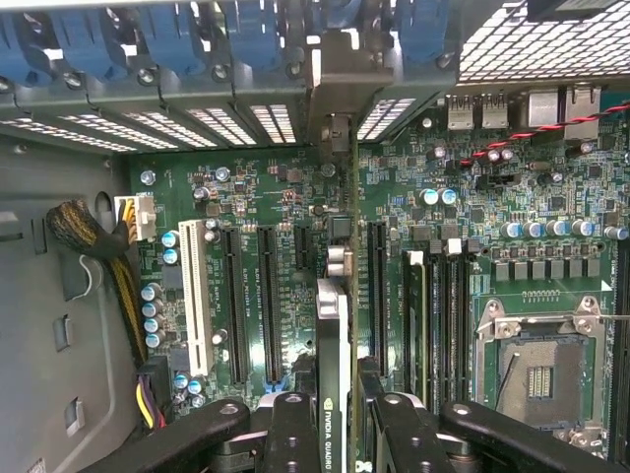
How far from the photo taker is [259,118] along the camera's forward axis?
141mm

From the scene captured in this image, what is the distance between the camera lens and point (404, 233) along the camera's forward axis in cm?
22.0

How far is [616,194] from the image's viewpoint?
0.218m

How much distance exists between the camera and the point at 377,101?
12.3 cm

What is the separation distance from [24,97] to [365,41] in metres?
0.095

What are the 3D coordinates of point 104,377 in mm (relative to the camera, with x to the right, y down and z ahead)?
(-106, 69, 195)

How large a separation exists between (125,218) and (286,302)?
0.096m

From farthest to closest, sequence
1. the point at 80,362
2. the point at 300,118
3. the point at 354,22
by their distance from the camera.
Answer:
the point at 80,362, the point at 300,118, the point at 354,22

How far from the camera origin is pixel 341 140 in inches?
5.67

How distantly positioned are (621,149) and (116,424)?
0.316 meters

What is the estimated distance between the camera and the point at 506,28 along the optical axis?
0.392 ft

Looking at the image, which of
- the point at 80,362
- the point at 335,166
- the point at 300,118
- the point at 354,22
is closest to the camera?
the point at 354,22

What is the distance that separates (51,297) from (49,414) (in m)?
0.047

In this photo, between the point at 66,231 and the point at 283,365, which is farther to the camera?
the point at 283,365

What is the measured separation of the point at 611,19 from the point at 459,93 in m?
0.076

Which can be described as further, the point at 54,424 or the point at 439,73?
the point at 54,424

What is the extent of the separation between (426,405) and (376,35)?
8.01 inches

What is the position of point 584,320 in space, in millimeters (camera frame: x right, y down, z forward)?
(157, 46, 223)

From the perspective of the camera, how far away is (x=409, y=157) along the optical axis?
216 millimetres

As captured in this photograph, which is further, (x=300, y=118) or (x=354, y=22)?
(x=300, y=118)

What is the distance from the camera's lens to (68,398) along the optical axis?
168mm

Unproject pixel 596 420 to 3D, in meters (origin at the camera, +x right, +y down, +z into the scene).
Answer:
(0.170, 0.108, 0.231)

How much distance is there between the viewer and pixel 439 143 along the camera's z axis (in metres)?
0.215
